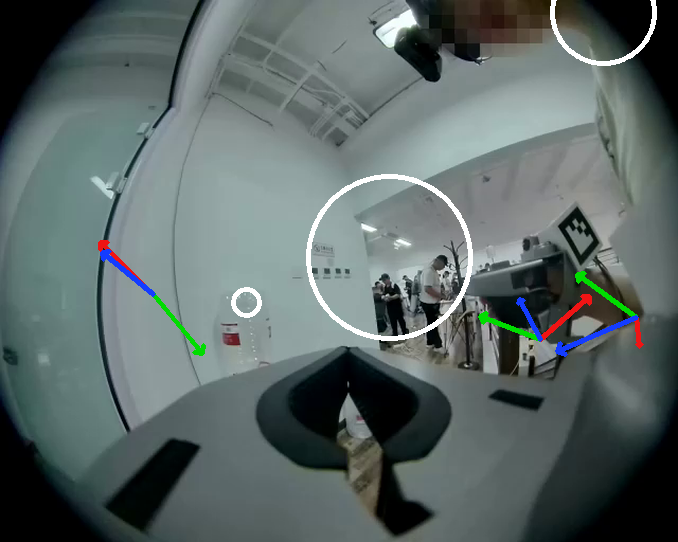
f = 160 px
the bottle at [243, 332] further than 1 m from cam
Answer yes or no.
No.
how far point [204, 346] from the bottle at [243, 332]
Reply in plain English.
About 0.31 m apart.
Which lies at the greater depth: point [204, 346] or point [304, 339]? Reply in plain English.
Point [304, 339] is further.
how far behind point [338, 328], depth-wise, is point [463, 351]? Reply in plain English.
Close to 0.75 m.
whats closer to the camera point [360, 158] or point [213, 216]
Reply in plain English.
Point [213, 216], it seems.
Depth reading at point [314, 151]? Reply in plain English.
Maybe 1.60 m.
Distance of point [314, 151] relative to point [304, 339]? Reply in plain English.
Somewhere around 1.96 m.
